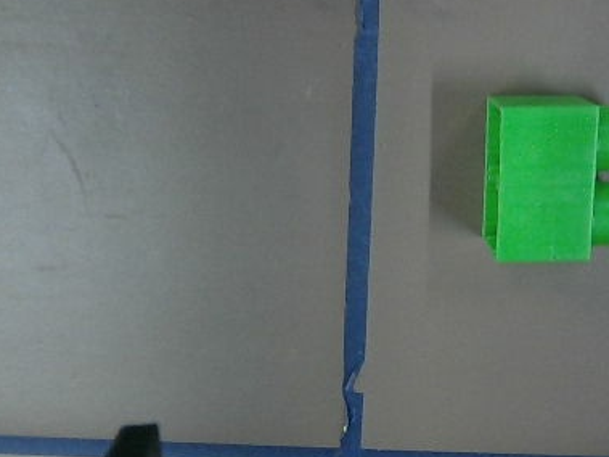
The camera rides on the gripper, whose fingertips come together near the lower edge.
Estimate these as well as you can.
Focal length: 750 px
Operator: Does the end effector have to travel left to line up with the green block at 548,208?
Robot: Nope.
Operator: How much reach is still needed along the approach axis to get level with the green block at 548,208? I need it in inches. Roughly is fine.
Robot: 5
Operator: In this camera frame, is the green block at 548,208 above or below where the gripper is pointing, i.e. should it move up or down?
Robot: up
